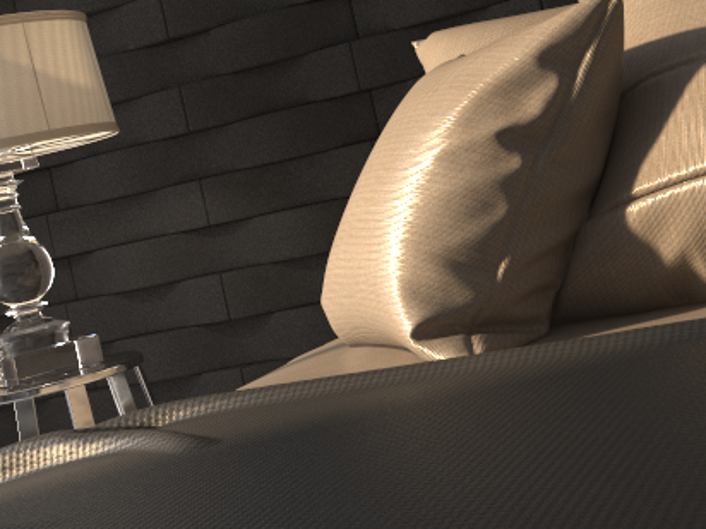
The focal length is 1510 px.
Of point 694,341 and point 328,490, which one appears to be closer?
point 328,490

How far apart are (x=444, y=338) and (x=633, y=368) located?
399mm

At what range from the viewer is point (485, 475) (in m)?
1.05

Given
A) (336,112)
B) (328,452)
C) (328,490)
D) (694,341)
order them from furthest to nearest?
(336,112), (694,341), (328,452), (328,490)

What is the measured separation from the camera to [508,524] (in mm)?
935

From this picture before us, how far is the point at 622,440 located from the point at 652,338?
351mm

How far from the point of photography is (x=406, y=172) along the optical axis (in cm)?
177

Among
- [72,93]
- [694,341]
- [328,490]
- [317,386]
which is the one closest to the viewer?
[328,490]

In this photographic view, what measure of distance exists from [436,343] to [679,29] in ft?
1.58

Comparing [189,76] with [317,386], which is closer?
[317,386]

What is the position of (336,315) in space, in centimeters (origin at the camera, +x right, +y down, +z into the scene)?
(-2, 7, 198)

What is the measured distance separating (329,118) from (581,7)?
135cm

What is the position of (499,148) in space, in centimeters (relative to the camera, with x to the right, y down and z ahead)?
(17, -13, 171)

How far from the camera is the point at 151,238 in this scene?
321 cm

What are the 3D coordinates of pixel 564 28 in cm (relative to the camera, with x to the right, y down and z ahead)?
(24, -27, 170)

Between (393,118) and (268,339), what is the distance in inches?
50.8

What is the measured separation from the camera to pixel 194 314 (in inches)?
126

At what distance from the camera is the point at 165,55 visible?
316 cm

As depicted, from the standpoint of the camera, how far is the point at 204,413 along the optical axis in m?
1.60

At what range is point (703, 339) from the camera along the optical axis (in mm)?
1352

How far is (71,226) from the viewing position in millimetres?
3282

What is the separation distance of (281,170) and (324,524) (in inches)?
81.9

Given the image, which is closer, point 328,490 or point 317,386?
point 328,490
